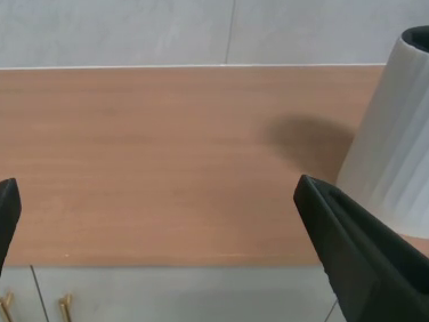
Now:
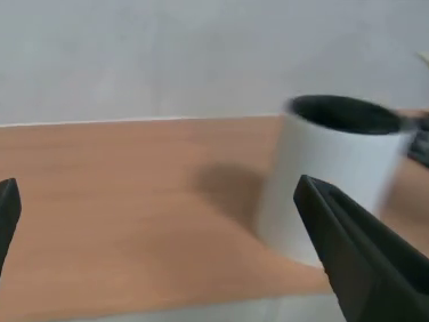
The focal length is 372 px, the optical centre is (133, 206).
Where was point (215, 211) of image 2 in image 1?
[288, 166]
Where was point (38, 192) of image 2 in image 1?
[96, 135]
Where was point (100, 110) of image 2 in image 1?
[166, 54]
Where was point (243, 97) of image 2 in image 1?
[329, 43]
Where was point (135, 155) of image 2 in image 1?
[201, 103]
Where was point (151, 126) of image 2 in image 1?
[220, 73]
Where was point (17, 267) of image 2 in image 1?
[71, 209]
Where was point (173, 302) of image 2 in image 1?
[237, 258]
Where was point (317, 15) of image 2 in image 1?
out of view
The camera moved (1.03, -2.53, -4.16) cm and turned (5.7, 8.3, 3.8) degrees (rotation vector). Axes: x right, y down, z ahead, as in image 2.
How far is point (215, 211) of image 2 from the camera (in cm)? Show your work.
Same point in image 1: (288, 166)
Lens distortion: small
With the camera's turn undone = (288, 166) rotated by (-5.7, -8.3, -3.8) degrees = (226, 196)
Disparity in y = 196 − 211 = -15 px
Pixels from centre = 196 − 206 = -10 px
Depth = (focal length × move down − pixels from centre × move ahead) / disparity = (372 × (-2.53) − (-10) × (-4.16)) / (-15) = (-941.16 − 41.6) / (-15) = -982.76 / (-15) = 65.5 cm
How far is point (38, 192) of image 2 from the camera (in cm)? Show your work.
Same point in image 1: (96, 135)
Lens distortion: small
With the camera's turn undone = (96, 135) rotated by (-5.7, -8.3, -3.8) degrees = (38, 176)
Disparity in y = 176 − 192 = -16 px
Pixels from centre = 176 − 206 = -30 px
Depth = (focal length × move down − pixels from centre × move ahead) / disparity = (372 × (-2.53) − (-30) × (-4.16)) / (-16) = (-941.16 − 124.8) / (-16) = -1065.96 / (-16) = 66.6 cm
